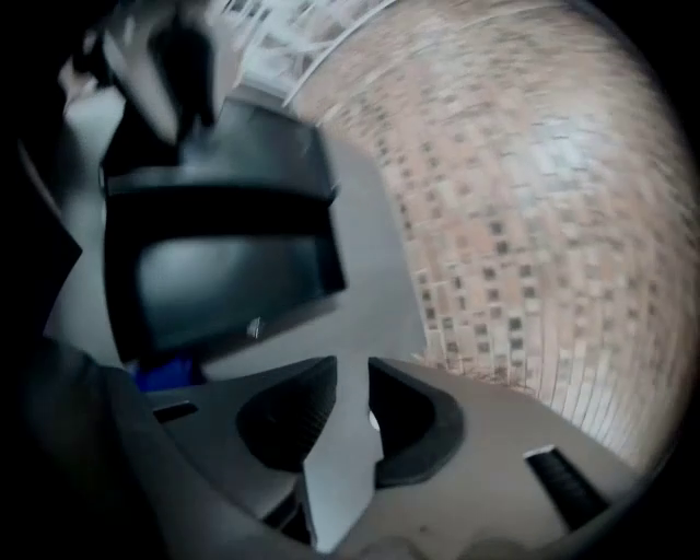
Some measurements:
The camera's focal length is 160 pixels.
In this picture, how far from the camera is point 443,338? Reply in plain English.
=> Maybe 22.5 inches.
Looking at this photo, what's the depth of point 351,126? Reply in plain English.
=> Point 351,126 sits about 29.2 inches away.
Point 225,247 — depth? Reply in plain English.
=> Depth: 6.6 inches.
What's the as-the-crow-flies distance from point 210,373 to point 363,230? Reply in plain English.
=> It comes to 14.7 inches.
How far does point 343,246 sit from point 225,247? Reply in plain English.
=> Approximately 8.1 inches.
What is the direct line distance between point 443,338 and point 351,126? Reply in plain English.
=> Just about 45.7 inches.
Which one is deeper in the image, point 343,246 or point 308,279? Reply in plain English.
=> Point 343,246.
So how far away from us is point 210,373 in this picture? Reply in plain English.
=> 5.1 inches.
